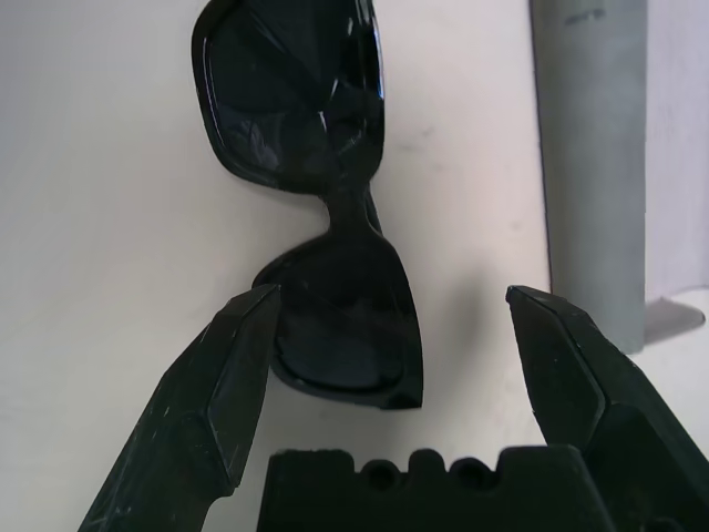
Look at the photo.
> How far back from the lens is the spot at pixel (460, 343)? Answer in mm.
175
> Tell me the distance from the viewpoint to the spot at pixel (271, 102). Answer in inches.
5.0
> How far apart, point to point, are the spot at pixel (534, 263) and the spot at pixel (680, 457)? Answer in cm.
11.1
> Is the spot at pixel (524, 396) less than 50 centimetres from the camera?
yes
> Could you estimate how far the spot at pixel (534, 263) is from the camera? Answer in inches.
6.8
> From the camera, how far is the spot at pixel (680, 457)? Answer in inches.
2.7
